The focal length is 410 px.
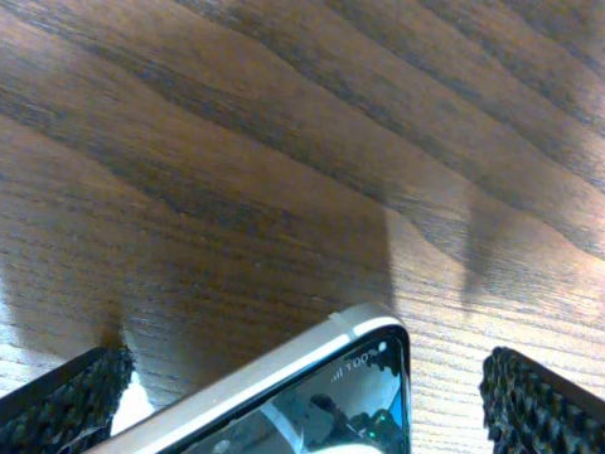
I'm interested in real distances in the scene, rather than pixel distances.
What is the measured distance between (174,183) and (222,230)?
1.4cm

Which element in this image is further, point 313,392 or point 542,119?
point 542,119

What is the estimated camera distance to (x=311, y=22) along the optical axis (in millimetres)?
77

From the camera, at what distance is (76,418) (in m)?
0.081

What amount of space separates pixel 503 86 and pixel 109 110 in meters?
0.082

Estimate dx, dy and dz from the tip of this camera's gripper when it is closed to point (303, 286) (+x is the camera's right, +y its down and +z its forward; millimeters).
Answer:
(1, -19, 3)

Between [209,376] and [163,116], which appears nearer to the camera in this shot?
[163,116]

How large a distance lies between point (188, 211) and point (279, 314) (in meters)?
0.034

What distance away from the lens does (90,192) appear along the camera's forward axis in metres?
0.081

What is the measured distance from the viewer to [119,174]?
8.0 centimetres

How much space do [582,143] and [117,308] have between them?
11.7 cm

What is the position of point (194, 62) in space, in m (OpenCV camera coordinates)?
(-0.020, -0.031, 0.076)

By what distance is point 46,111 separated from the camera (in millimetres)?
74

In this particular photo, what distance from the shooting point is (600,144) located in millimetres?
101

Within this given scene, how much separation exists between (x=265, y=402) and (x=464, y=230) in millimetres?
67

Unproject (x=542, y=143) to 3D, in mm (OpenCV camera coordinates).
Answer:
(58, -20, 98)

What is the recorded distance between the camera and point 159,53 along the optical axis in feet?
0.243

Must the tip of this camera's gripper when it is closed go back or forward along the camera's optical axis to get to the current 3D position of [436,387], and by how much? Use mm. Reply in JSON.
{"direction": "forward", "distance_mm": 26}

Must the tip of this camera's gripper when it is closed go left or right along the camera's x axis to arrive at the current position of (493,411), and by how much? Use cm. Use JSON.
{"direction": "right", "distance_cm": 4.4}

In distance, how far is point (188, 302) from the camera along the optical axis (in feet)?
0.307

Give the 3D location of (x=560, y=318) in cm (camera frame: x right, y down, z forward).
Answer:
(7.7, 2.7, 12.1)

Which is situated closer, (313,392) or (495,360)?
(313,392)

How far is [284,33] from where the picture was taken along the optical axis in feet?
0.253

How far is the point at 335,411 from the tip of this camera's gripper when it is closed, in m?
0.025
